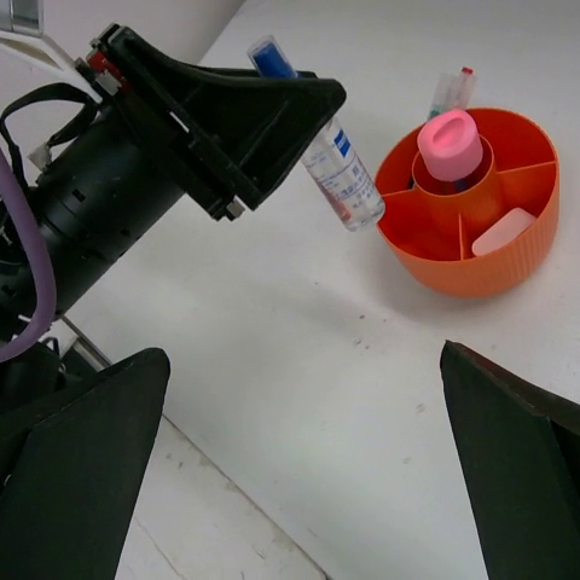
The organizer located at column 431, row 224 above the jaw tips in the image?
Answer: Yes.
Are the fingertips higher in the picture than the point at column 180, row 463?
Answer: Yes.
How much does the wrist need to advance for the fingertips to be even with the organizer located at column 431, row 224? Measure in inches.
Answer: Roughly 9.1 inches.
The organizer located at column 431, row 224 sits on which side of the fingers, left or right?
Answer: I'm going with right.
